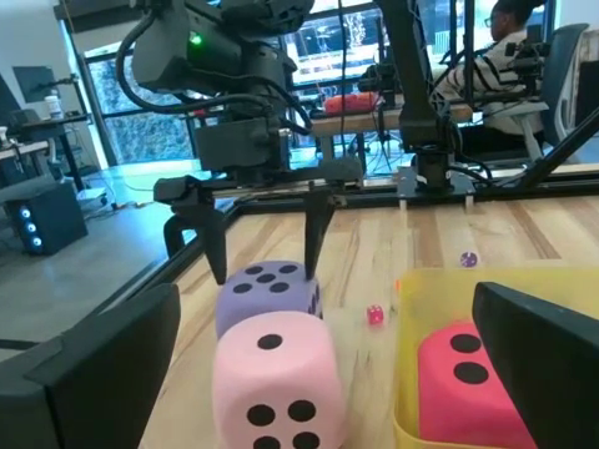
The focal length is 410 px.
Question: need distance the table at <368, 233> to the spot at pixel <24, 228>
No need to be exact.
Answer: 359 cm

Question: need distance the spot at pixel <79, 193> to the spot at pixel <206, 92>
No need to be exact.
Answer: 498 cm

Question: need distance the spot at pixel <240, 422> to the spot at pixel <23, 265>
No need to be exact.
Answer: 368 cm

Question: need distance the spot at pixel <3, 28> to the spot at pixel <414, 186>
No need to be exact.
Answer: 516 cm

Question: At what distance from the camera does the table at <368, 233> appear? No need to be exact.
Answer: 63 cm

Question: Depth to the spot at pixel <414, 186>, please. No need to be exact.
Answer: 72 cm

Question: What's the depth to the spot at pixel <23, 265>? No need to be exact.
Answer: 320 cm

